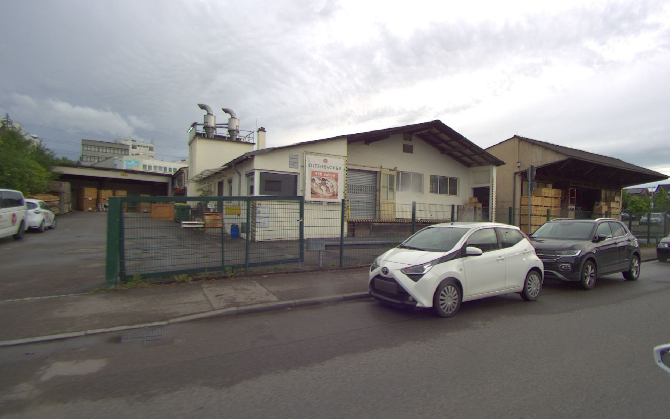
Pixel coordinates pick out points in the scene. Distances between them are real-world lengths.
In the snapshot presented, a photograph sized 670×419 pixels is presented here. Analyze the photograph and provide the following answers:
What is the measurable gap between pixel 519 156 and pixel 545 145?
6.56 ft

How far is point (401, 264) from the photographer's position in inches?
220

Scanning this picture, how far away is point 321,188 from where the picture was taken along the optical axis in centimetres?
1671

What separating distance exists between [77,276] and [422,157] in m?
20.2

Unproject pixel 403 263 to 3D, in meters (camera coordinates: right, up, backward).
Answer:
(1.08, -0.80, -5.57)

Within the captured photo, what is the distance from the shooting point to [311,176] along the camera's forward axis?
1643cm

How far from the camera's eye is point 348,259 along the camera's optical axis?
31.3ft

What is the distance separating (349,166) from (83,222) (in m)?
17.0

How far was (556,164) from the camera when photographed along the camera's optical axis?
28528mm

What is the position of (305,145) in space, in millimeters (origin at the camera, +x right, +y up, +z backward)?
(-1532, 3065, -16404)

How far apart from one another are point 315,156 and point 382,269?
11435mm

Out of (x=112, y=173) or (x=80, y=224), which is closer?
(x=80, y=224)

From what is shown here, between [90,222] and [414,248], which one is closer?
[414,248]

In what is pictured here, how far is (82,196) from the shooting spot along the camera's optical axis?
39025 millimetres

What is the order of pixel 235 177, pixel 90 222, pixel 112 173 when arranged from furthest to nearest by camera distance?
1. pixel 112 173
2. pixel 90 222
3. pixel 235 177

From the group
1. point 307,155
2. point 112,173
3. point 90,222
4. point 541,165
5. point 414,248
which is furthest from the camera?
point 112,173

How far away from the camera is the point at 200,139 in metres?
27.3

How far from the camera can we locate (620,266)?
8806mm

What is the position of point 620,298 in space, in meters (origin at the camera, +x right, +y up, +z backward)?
(5.40, -1.59, -6.55)

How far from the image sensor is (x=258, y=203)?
15.2 meters

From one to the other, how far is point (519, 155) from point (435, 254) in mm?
24784

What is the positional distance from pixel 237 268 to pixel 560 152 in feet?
80.5

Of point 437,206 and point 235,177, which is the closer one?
point 235,177
